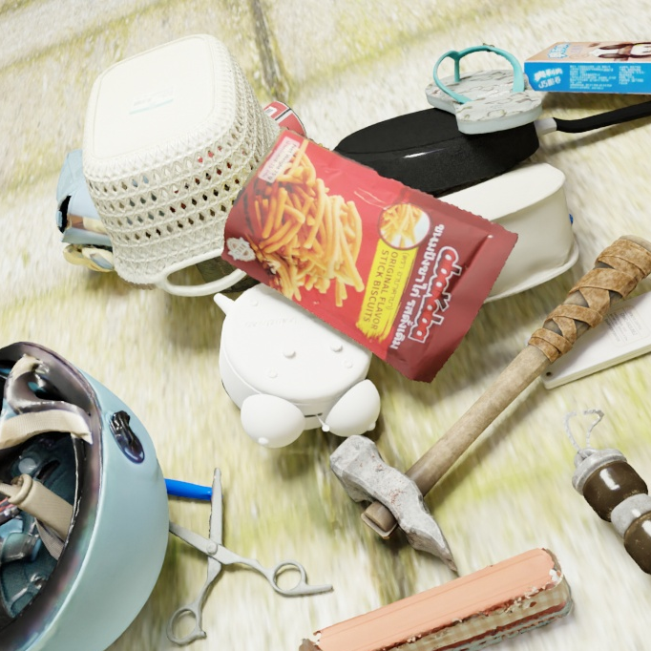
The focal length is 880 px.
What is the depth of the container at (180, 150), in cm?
82.1
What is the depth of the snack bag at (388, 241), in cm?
69.4
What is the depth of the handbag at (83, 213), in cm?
98.1
